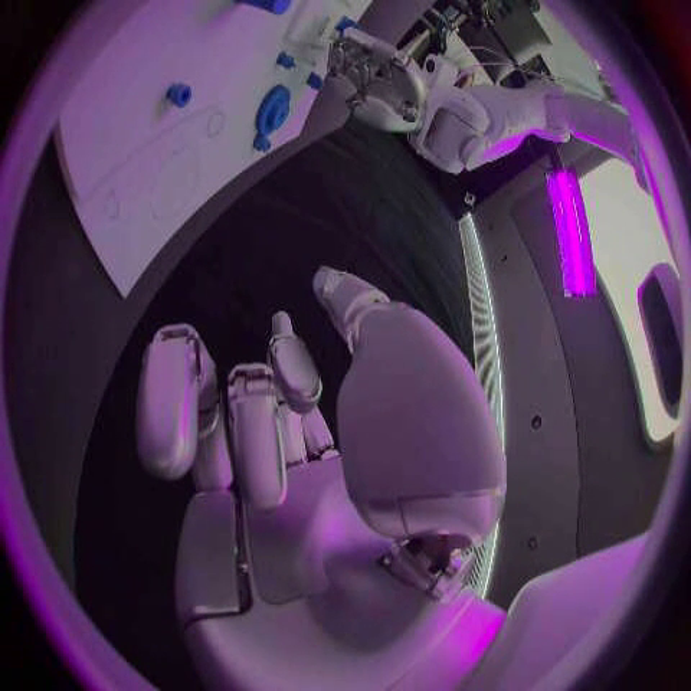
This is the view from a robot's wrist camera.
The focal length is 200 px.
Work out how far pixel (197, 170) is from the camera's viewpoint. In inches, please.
5.6 in
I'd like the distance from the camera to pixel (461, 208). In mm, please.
2436 mm
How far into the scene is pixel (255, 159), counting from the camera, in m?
0.233 m
